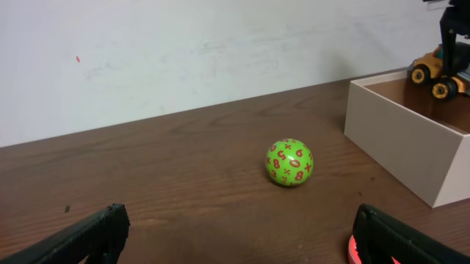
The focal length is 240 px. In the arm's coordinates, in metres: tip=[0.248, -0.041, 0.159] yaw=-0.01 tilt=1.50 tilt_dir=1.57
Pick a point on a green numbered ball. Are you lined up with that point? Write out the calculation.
Green numbered ball: at (289, 158)
Going straight down, the gripper lands: below the image
Gap right in the image ≈ 0.056 m
Gap up in the image ≈ 0.186 m
Image right, in the arm's axes = (cos(yaw), sin(yaw)) = (cos(-0.01), sin(-0.01)) = (1.000, -0.010)
Image up, in the arm's axes = (-sin(yaw), cos(yaw)) = (0.010, 1.000)
Move = gap right * image right + gap up * image up = 0.056 * (1.000, -0.010) + 0.186 * (0.010, 1.000) = (0.058, 0.185) m
New position = tip + move = (0.248, -0.041) + (0.058, 0.185) = (0.306, 0.144) m
Distance to move = sqrt(0.058^2 + 0.185^2) = 0.194 m
Lined up (within 0.02 m)? 0.194 >= 0.02, so no
